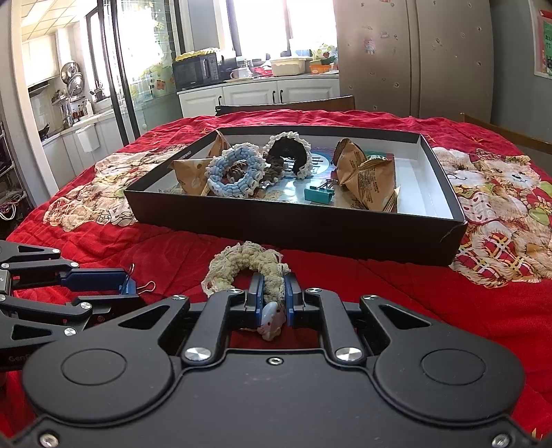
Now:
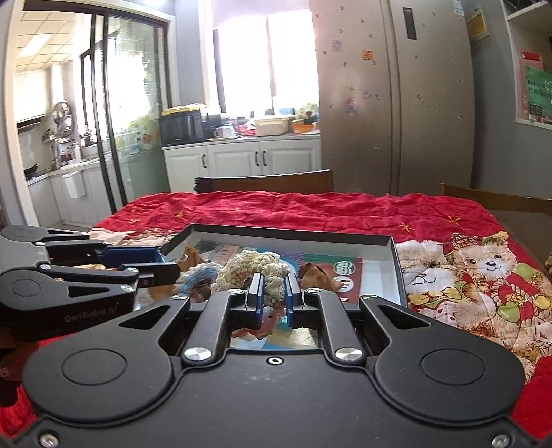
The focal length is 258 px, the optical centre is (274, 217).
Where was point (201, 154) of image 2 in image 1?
[218, 95]
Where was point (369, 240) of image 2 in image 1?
[399, 137]
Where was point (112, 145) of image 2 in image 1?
[126, 93]
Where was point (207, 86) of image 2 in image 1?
[221, 31]
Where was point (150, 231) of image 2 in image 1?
[174, 146]
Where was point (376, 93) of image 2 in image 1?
[394, 34]
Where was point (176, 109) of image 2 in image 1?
[190, 54]
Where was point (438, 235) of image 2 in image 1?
[463, 148]
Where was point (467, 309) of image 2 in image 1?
[500, 203]
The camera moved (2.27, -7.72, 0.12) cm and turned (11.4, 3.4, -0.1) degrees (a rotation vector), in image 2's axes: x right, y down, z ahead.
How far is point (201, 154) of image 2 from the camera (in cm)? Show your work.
Match in image 1: (218, 95)
Lens distortion: too large to triangulate
Depth by eye ≈ 193.6 cm
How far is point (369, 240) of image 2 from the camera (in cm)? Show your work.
Match in image 1: (399, 137)
Lens distortion: too large to triangulate
Depth by eye ≈ 33.6 cm
